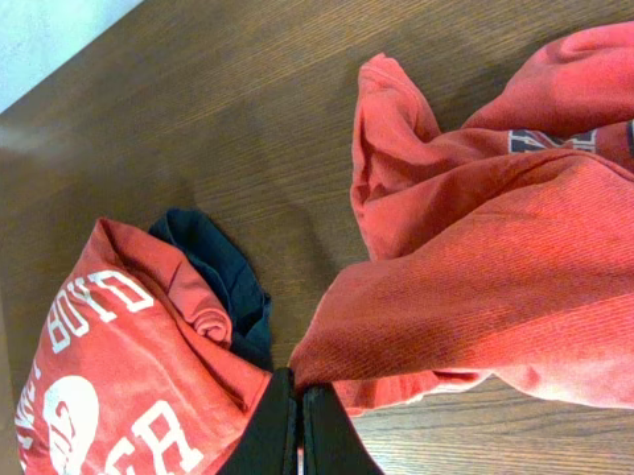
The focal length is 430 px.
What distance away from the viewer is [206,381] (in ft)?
0.90

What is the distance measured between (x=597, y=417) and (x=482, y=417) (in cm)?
6.1

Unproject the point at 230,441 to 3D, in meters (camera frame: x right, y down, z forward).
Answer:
(-0.054, 0.128, 0.267)

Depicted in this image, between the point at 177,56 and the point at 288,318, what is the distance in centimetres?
26.9

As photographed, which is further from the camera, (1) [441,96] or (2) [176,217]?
(2) [176,217]

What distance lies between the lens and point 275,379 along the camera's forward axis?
86 mm

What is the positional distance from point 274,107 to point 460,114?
14.7 centimetres

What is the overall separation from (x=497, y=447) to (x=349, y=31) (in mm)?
297

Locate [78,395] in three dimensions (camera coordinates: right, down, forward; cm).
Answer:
(-16.7, 11.1, 29.3)

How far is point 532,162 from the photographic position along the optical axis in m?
0.19

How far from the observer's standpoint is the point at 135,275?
0.988ft

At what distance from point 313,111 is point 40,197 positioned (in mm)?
403

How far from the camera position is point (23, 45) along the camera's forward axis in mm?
456

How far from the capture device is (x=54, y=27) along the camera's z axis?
439 mm

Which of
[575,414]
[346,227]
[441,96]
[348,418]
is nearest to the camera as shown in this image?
[348,418]

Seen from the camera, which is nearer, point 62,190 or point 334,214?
point 334,214

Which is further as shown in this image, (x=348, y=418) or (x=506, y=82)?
(x=506, y=82)

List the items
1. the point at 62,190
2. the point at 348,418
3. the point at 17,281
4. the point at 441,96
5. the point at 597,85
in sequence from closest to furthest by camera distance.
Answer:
the point at 348,418
the point at 597,85
the point at 441,96
the point at 62,190
the point at 17,281

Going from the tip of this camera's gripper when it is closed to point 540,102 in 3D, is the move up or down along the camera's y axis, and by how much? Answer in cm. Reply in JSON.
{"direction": "up", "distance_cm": 10.3}

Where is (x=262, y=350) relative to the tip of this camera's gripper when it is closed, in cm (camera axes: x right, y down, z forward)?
(-3.8, 5.2, 22.9)

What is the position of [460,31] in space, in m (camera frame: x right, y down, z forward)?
(0.091, -0.131, 0.273)

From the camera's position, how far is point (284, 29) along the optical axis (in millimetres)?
341

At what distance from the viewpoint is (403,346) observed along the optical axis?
10.3cm

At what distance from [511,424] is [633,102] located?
188 millimetres

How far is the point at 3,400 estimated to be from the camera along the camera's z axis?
565 millimetres

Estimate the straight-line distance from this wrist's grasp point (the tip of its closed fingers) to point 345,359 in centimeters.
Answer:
1.2

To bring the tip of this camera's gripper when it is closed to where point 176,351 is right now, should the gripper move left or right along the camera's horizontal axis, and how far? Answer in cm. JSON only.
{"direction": "left", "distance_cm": 9.0}
